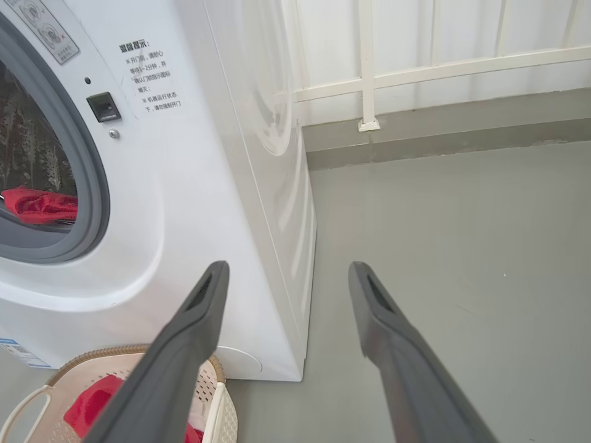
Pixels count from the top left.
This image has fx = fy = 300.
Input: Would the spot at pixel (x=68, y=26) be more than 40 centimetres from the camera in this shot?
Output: No.
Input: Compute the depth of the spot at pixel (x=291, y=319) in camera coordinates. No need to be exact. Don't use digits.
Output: Forty-three centimetres.
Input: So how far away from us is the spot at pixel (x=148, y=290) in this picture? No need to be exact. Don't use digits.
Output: Thirty-six centimetres.
